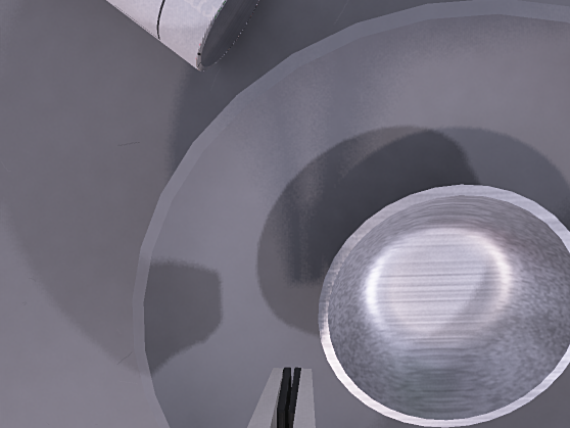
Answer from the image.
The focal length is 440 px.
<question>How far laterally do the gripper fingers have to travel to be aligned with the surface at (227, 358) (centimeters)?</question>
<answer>left by 2.4</answer>
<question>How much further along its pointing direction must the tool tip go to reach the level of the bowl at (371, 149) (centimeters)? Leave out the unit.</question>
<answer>3.2</answer>
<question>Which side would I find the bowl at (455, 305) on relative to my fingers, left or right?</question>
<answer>right</answer>
